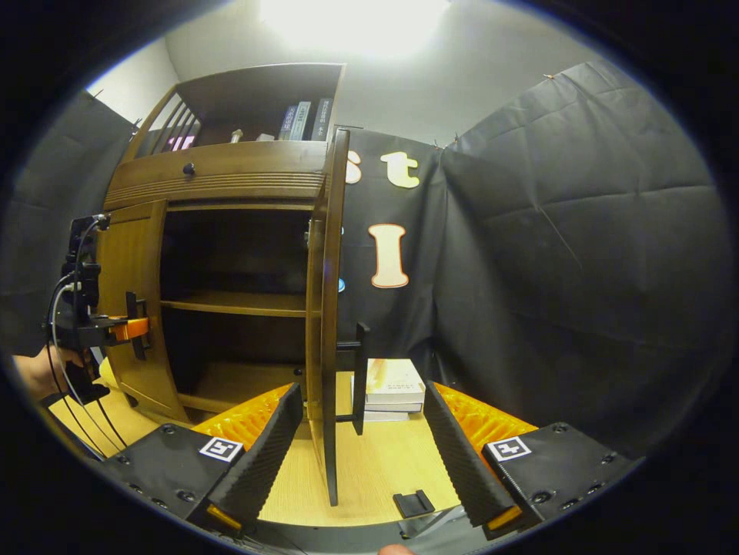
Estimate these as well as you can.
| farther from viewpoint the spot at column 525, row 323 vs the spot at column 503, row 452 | spot at column 525, row 323 |
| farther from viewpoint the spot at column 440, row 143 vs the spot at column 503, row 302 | spot at column 440, row 143 |
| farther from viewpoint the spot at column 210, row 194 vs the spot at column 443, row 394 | spot at column 210, row 194 |
